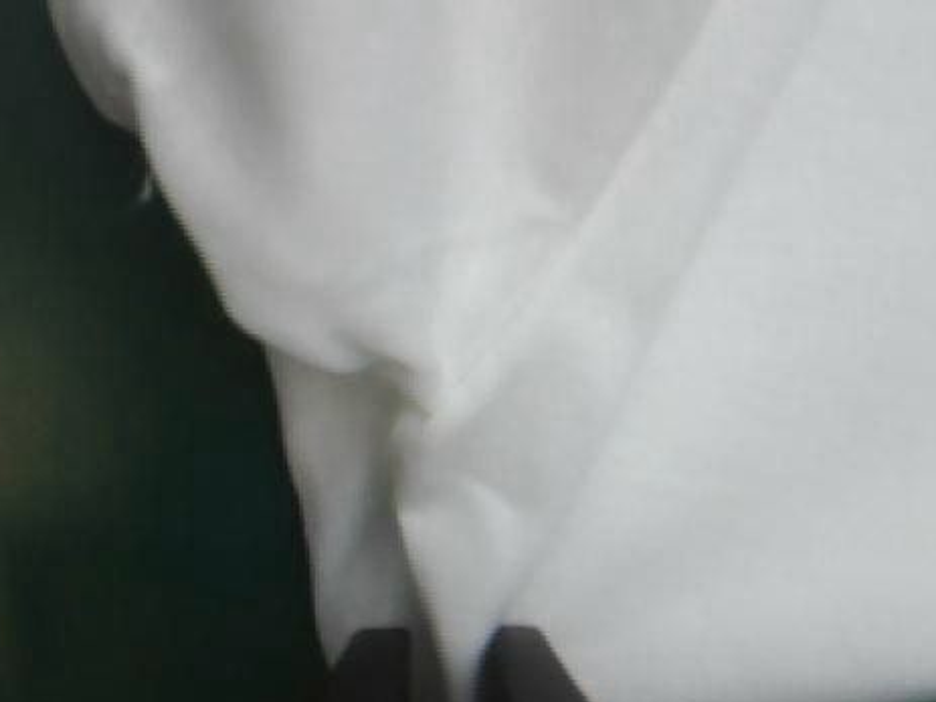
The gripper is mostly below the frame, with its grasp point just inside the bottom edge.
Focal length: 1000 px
[request] Hey, is the hand aimed at the T-shirt at x=716, y=367 to within about 24 mm? Format: JSON
[reply] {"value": false}
[request] In the approach direction, what's the distance between the fingertips and the T-shirt at x=716, y=367 (mm)? Format: JSON
[reply] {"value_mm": 7}
